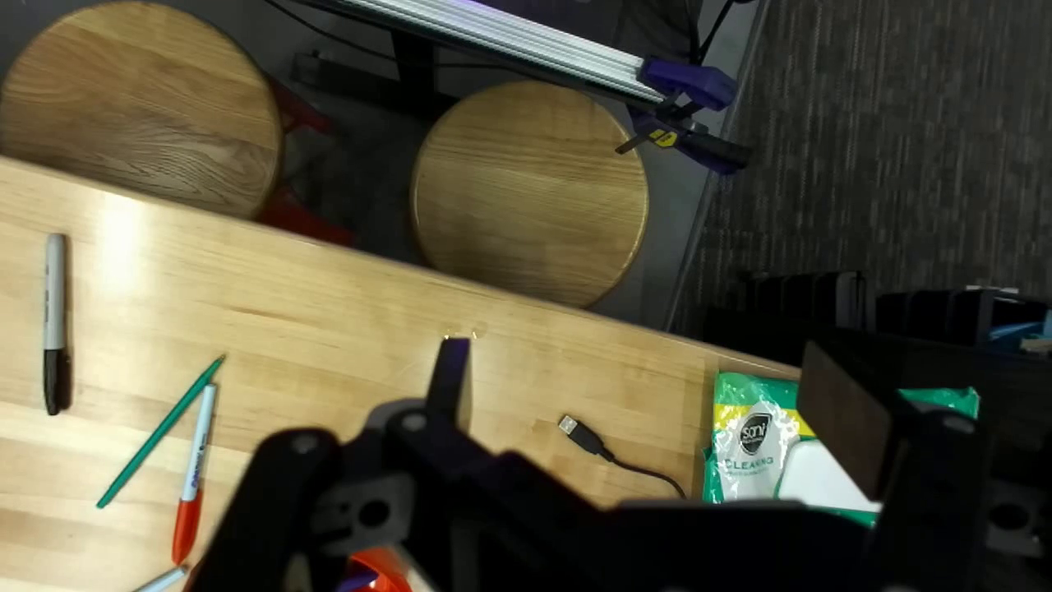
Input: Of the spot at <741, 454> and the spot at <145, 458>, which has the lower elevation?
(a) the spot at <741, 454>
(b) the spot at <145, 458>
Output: b
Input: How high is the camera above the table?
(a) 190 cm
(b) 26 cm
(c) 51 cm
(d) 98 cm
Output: c
